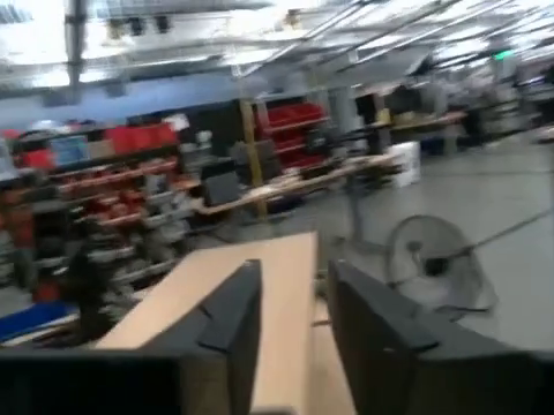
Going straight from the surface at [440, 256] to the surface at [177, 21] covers 3.72 m.
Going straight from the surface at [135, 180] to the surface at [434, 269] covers 2.00 m.
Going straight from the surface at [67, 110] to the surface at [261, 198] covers 2.88 m.
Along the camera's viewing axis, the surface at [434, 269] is 2.11 m out.
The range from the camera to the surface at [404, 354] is 0.06 m.
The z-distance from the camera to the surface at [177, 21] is 4.12 m.
